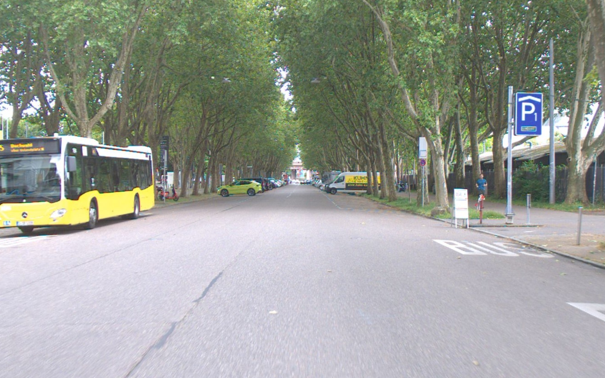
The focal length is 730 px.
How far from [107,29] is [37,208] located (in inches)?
536

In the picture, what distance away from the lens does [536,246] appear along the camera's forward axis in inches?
734

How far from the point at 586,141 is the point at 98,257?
97.3ft

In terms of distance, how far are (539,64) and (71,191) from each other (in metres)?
42.0

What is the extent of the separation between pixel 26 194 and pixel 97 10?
43.8ft

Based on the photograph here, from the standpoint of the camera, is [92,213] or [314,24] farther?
[314,24]

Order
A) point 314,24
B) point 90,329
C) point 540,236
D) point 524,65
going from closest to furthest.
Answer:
point 90,329, point 540,236, point 314,24, point 524,65

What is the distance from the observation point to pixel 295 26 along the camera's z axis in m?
46.3

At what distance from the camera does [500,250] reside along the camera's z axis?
1735 cm

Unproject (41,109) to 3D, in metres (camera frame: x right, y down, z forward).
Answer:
(-21.79, -6.36, 61.68)

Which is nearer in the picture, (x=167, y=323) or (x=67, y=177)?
(x=167, y=323)

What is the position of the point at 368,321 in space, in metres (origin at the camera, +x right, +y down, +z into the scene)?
(0.73, 1.39, 8.05)

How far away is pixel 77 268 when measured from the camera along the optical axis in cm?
1359

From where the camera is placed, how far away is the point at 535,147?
242ft

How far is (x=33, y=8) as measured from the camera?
39581mm

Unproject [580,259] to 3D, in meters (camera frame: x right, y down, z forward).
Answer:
(6.01, 1.46, 15.65)

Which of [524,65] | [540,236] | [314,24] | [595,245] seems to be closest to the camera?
[595,245]

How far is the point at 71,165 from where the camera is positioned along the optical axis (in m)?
23.0

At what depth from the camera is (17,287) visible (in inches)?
438

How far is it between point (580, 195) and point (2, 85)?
129ft

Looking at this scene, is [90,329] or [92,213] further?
[92,213]

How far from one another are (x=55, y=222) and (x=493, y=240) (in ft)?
43.5

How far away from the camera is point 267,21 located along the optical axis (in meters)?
42.9
